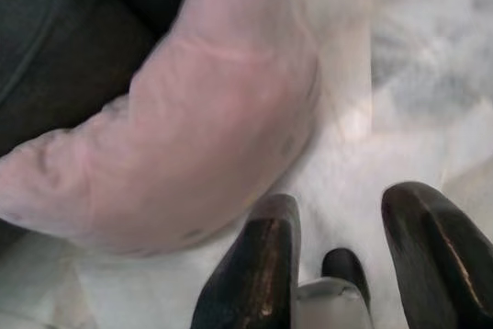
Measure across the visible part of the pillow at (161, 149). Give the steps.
Real size ≈ 37.2 cm
Edges: (65, 237), (298, 25)
Size in pixels = √((298 - 65)² + (237 - 25)²) = 315 px
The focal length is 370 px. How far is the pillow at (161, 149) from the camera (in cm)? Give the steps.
Depth = focal length · real size / size in pixels = 370 · 37.2 / 315 = 43.7 cm
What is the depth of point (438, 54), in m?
0.659
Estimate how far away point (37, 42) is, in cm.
33.0
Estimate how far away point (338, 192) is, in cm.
65.7
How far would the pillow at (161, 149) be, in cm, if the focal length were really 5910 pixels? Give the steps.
Depth = focal length · real size / size in pixels = 5910 · 37.2 / 315 = 697.9 cm
